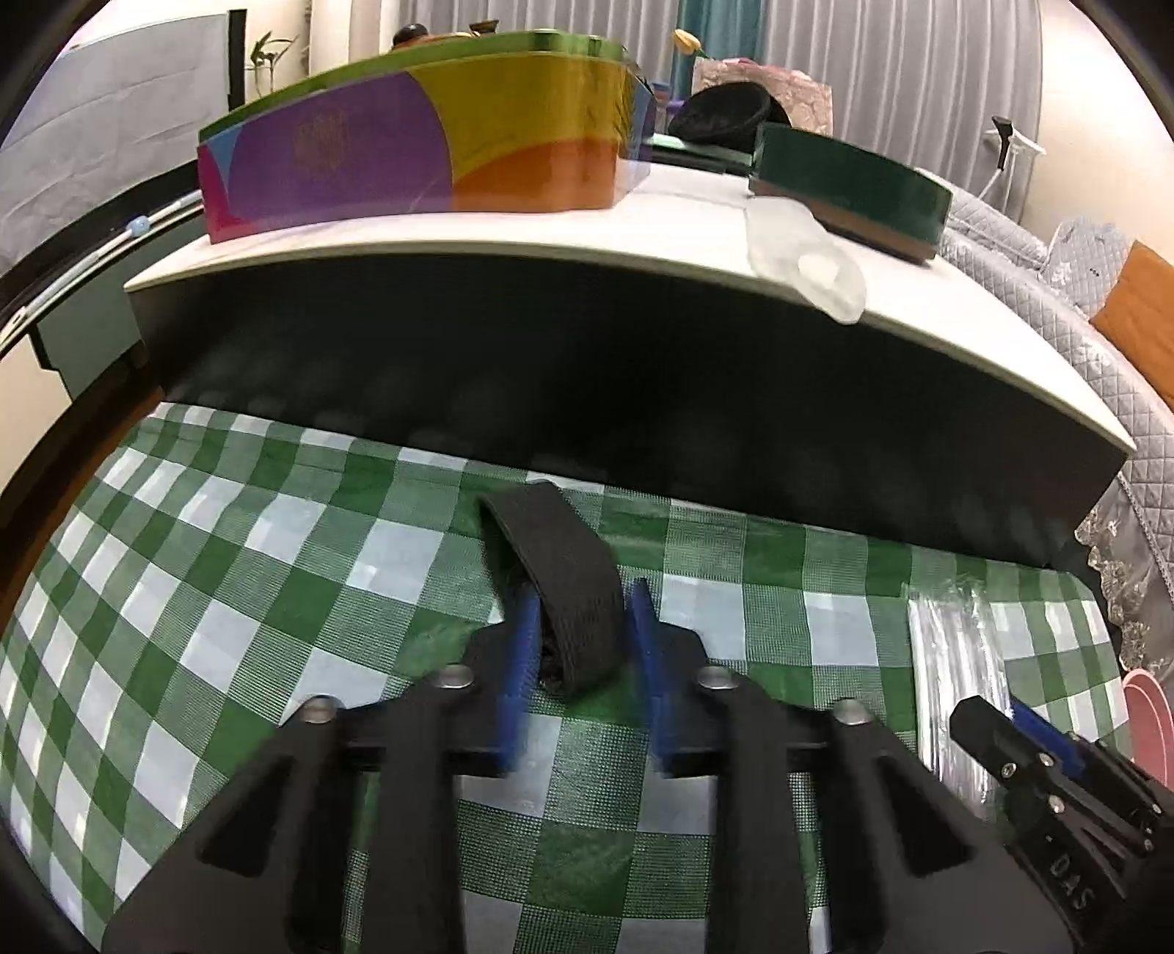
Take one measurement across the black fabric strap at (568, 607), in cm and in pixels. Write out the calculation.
Actual span ≈ 6.4 cm
Endpoints: (516, 488), (601, 680)
Span in the image = sqrt((601 - 516)^2 + (680 - 488)^2) = 210 px
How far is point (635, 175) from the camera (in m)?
0.21
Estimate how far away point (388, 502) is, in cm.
17.7
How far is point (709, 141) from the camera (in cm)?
40.5
